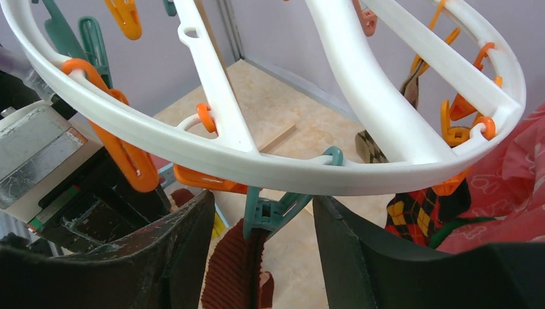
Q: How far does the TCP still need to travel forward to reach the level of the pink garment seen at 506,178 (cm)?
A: 10.8
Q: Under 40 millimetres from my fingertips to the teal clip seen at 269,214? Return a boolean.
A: true
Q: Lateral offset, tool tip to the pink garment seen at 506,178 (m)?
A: right 0.281
